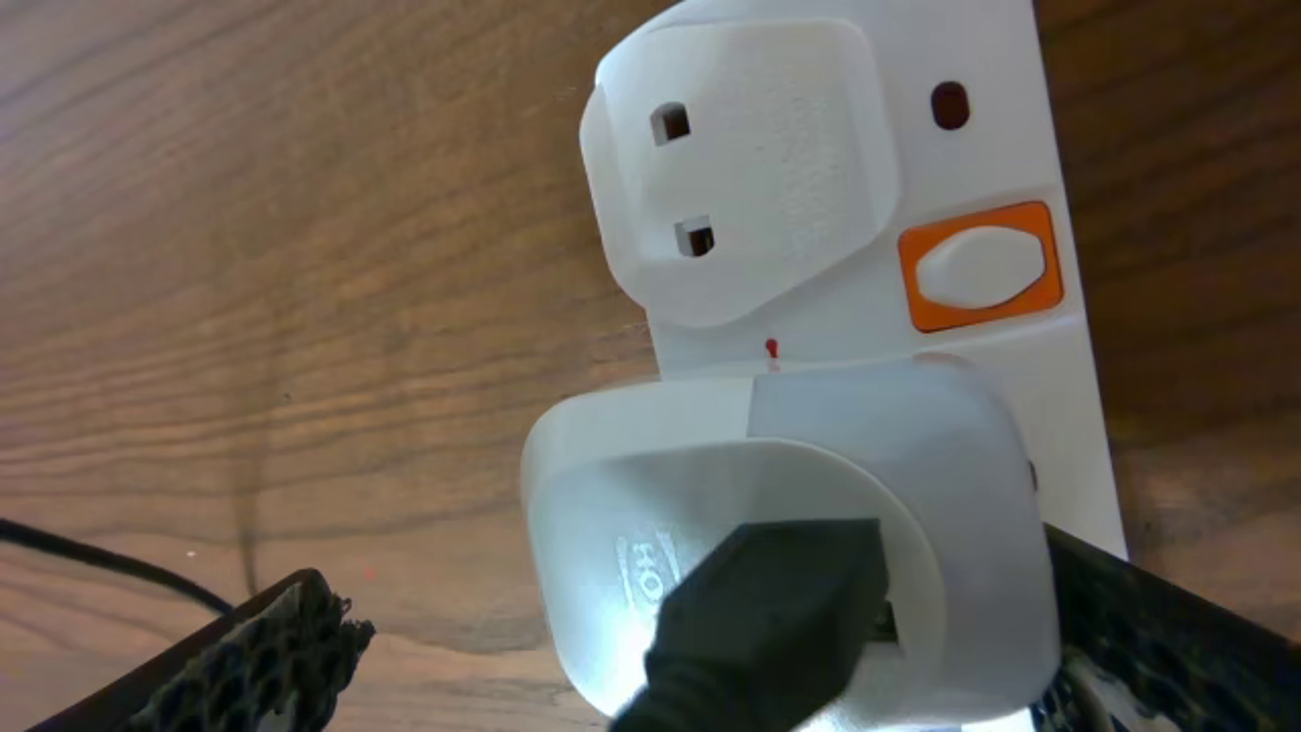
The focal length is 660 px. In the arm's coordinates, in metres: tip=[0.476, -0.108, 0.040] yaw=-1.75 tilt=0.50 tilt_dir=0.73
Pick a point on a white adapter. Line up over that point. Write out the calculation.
White adapter: at (820, 149)
Going straight down, the gripper lands at: (642, 605)
Offset right in the image ≈ 0.019 m
Offset up in the image ≈ 0.065 m
Image right, in the arm's axes = (cos(yaw), sin(yaw)) = (cos(-1.75), sin(-1.75)) = (-0.178, -0.984)
Image up, in the arm's axes = (-sin(yaw), cos(yaw)) = (0.984, -0.178)
Move = offset right × image right + offset up × image up = 0.019 × (-0.178, -0.984) + 0.065 × (0.984, -0.178) = (0.061, -0.030) m
Target = tip + move = (0.476, -0.108) + (0.061, -0.030) = (0.537, -0.138) m
Length of the move = √(0.061² + (-0.030)²) = 0.068 m
Already lined up (within 0.02 m)? 0.068 ≥ 0.02, so no
